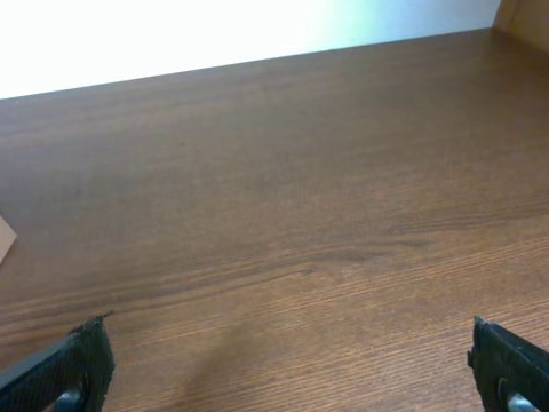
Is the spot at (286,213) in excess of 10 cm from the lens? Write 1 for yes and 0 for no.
1
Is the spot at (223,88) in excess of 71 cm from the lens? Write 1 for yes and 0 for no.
0
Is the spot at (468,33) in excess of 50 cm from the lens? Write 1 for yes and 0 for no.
1
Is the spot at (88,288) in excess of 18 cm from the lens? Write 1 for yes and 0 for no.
1
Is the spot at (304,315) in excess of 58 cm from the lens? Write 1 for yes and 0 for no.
0
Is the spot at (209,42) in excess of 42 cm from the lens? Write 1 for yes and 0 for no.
1
